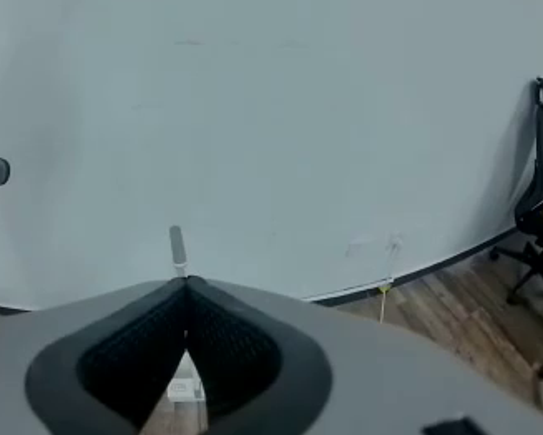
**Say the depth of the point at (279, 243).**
Approximately 1000 mm

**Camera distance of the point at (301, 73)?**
Approximately 675 mm

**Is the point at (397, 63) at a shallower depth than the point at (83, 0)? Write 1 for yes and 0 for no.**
0

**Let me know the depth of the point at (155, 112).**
Approximately 604 mm

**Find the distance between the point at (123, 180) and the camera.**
Approximately 684 mm

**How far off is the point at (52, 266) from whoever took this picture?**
Approximately 778 mm

